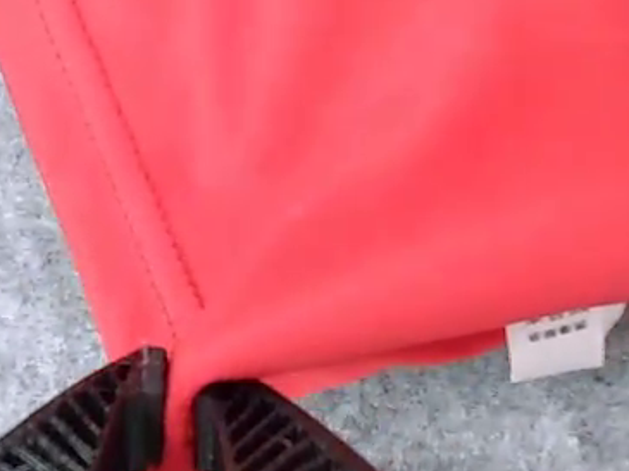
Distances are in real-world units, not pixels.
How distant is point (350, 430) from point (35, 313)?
2.62 inches

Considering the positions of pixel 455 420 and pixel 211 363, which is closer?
pixel 211 363

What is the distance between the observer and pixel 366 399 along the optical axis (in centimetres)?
15.2

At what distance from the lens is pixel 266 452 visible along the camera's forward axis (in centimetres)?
9.9

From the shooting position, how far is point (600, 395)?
0.151m

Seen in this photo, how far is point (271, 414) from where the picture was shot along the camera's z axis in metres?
0.106

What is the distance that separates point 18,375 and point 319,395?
61 mm

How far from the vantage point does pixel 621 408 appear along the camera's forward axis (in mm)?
151

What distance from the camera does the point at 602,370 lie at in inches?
5.93

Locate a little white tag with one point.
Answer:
(562, 340)

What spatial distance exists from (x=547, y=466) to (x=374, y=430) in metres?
0.031

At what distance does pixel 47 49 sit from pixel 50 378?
65 mm

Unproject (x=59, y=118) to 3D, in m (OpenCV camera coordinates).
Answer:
(-0.045, -0.021, 0.134)

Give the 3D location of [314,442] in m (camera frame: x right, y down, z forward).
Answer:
(0.000, 0.026, 0.100)

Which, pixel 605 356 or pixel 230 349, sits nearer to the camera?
pixel 230 349

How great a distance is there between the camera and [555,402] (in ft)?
0.497

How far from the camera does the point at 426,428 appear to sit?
153mm
